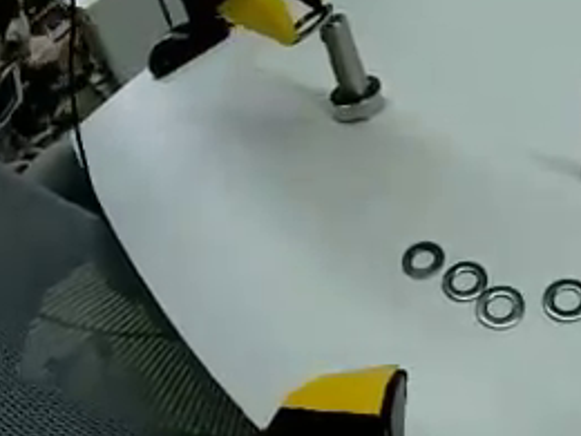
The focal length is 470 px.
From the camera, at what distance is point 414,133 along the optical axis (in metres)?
0.273

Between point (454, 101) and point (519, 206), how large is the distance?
10.3 centimetres

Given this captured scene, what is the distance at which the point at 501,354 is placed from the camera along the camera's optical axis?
16.2 centimetres

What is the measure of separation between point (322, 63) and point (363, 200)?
18.2cm

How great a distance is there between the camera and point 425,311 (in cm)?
19.2

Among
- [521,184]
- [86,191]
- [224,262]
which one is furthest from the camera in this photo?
[86,191]

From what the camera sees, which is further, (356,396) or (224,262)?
(224,262)

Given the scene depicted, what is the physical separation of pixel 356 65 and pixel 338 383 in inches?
8.99

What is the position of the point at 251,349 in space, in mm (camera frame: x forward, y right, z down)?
(223, -22, 62)

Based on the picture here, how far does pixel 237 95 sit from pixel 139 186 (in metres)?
0.120

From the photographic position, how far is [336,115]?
309 millimetres

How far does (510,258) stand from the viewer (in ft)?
0.615

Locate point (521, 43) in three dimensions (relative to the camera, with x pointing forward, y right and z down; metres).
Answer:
(0.292, 0.161, -0.127)

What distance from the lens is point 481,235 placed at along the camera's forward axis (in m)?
0.202

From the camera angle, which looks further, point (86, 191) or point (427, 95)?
point (86, 191)

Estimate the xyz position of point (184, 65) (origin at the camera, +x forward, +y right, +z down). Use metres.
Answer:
(0.551, -0.141, -0.174)

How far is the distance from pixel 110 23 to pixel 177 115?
77.29 inches

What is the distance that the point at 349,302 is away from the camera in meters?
0.214

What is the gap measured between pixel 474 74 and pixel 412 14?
13.9 centimetres

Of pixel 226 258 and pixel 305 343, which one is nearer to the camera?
pixel 305 343

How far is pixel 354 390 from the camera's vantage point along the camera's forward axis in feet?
0.336

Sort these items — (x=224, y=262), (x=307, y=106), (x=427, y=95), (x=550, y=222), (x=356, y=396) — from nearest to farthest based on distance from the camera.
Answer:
(x=356, y=396) < (x=550, y=222) < (x=224, y=262) < (x=427, y=95) < (x=307, y=106)

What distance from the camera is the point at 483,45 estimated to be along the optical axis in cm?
30.9
